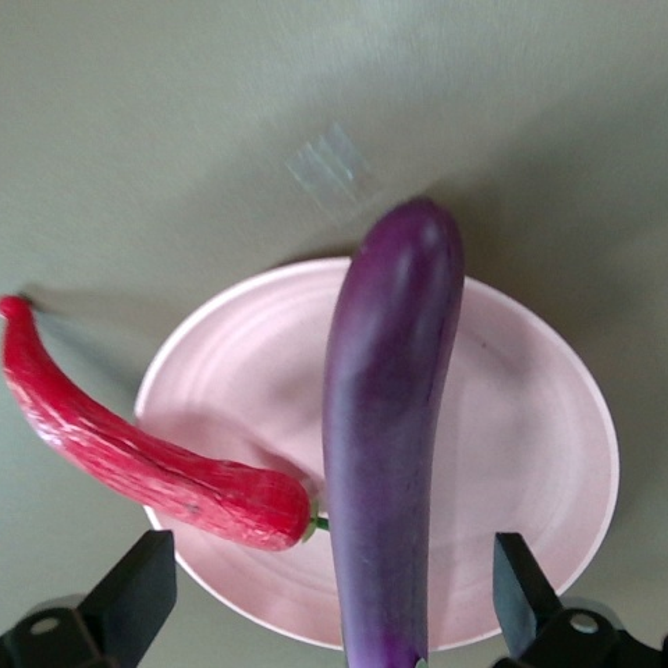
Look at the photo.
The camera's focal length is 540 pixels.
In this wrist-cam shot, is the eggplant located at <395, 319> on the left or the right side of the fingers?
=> Should be right.
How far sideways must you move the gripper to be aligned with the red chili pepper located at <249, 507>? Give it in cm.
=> Best guess: 4.0 cm left.
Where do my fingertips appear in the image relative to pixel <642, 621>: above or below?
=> The fingertips appear above pixel <642, 621> in the image.
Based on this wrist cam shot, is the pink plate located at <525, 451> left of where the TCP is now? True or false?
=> False
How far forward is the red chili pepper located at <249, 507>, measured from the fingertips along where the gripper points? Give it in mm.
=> The red chili pepper located at <249, 507>: 58 mm.
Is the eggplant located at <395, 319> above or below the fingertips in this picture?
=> The eggplant located at <395, 319> appears above the fingertips in the picture.
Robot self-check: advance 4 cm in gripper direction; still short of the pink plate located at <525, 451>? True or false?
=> True
